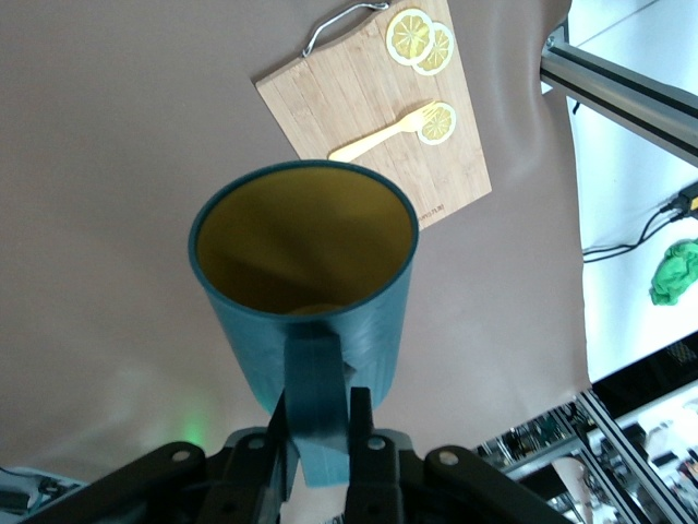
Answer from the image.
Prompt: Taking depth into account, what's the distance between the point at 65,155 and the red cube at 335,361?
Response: No red cube in view

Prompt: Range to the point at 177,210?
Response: About 22 in

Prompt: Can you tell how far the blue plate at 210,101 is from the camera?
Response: Not in view

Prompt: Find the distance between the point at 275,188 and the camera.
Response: About 7 in

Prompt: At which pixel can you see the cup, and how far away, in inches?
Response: 304,284, 9 in

